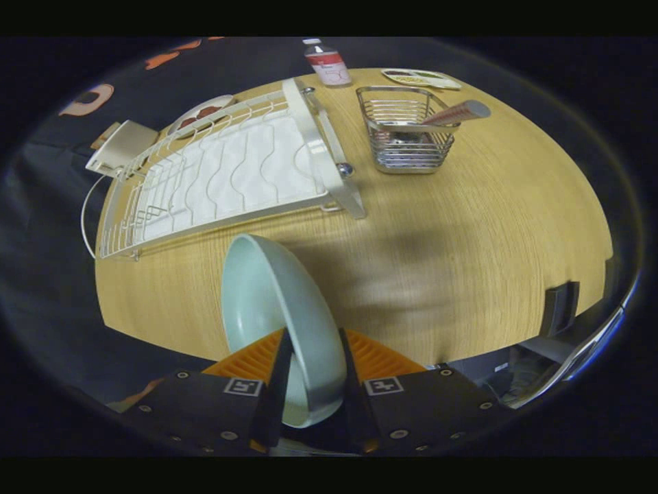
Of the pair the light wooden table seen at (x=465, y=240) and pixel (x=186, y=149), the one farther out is pixel (x=186, y=149).
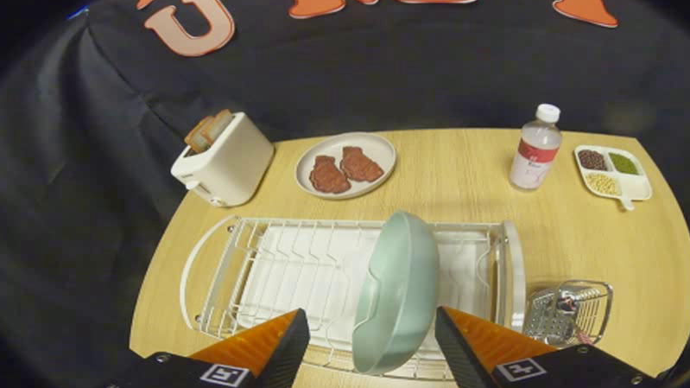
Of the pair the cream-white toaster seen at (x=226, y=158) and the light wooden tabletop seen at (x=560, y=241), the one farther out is the cream-white toaster.
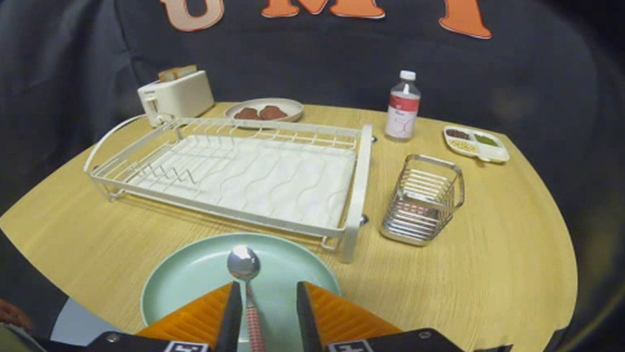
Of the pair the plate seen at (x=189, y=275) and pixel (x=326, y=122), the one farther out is pixel (x=326, y=122).
